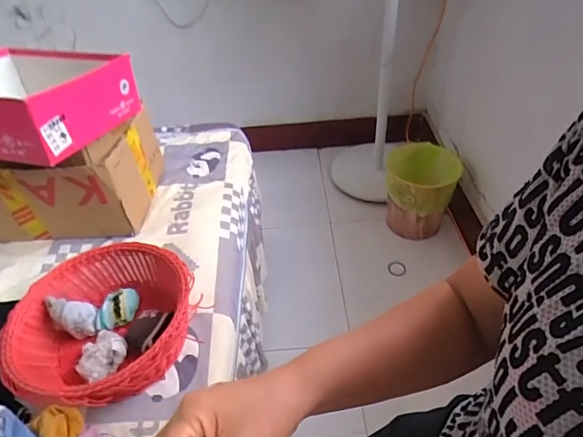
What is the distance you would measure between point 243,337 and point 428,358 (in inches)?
21.71

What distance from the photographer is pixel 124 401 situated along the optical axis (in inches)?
25.09

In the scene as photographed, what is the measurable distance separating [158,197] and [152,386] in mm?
459

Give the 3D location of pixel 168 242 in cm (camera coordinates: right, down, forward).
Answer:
(-24.7, 4.9, 86.8)

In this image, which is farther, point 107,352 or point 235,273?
point 235,273

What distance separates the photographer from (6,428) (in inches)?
20.97

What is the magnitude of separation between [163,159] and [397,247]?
2.569 feet

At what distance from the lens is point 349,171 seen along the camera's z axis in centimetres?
172.7

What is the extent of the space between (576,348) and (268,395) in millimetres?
193

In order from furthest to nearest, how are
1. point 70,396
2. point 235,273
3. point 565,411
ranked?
point 235,273, point 70,396, point 565,411

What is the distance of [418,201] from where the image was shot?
1.33m

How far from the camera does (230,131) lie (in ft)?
3.92

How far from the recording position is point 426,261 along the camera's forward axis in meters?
1.36

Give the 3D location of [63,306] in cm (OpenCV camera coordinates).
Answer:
(-36.7, 14.3, 69.5)

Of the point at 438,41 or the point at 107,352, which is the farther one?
the point at 438,41

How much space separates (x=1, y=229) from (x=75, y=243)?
0.16 metres

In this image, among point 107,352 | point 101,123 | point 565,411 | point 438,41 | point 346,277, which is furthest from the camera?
point 438,41

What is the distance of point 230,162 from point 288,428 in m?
0.84

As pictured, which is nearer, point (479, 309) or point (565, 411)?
point (565, 411)

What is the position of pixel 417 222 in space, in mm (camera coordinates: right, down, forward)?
(409, 13, 1398)

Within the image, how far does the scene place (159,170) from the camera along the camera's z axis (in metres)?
1.04

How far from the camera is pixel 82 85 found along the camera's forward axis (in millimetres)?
705

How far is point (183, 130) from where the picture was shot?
4.016 ft
